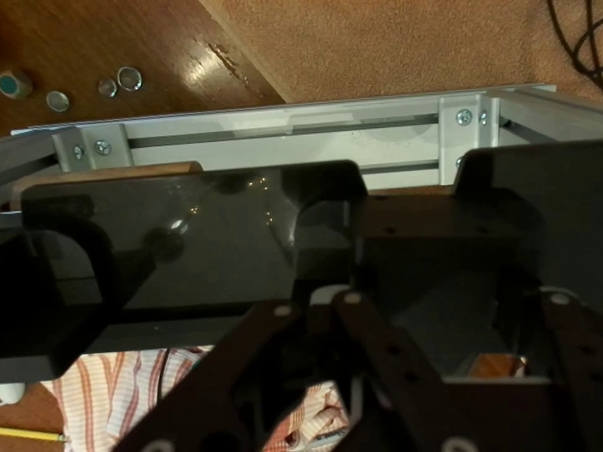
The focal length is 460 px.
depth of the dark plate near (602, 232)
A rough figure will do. The depth at the dark plate near (602, 232) is 180 millimetres.
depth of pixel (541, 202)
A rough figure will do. The depth at pixel (541, 202) is 179 millimetres.
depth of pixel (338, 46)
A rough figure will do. The depth at pixel (338, 46) is 413 millimetres.
